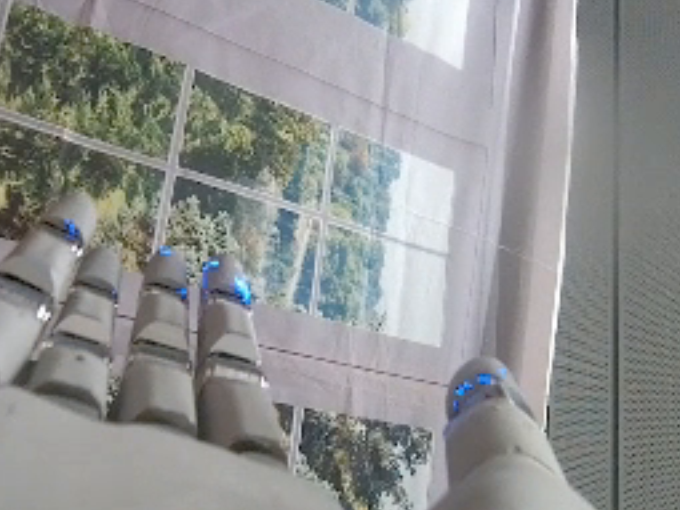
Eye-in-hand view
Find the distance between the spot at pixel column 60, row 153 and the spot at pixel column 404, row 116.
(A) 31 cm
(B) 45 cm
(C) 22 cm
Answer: (B)
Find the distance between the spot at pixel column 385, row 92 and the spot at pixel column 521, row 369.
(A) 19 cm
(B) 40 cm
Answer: (B)
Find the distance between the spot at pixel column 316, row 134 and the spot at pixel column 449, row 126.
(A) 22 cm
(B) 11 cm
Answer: (A)
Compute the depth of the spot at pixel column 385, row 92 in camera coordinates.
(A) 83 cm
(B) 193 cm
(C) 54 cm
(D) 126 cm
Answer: (A)
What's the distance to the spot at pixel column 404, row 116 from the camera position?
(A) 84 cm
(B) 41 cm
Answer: (A)
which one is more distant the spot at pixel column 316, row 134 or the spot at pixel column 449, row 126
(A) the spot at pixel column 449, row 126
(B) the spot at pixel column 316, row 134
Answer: (A)
